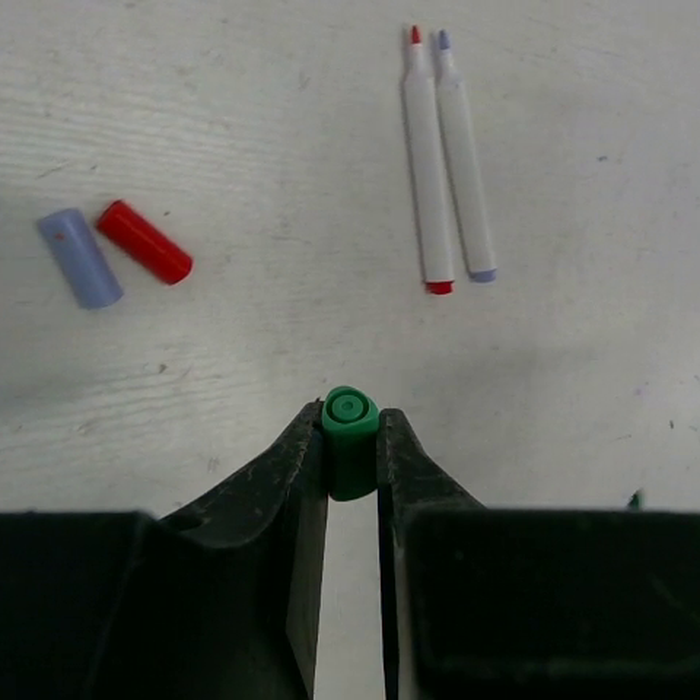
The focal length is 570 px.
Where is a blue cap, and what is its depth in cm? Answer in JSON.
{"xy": [64, 229], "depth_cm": 16.9}
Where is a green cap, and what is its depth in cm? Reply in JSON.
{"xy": [350, 414], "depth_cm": 12.2}
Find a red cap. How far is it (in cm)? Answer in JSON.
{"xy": [120, 222], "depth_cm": 17.8}
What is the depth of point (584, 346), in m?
0.358
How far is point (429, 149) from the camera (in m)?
0.244
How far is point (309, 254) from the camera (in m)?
0.230
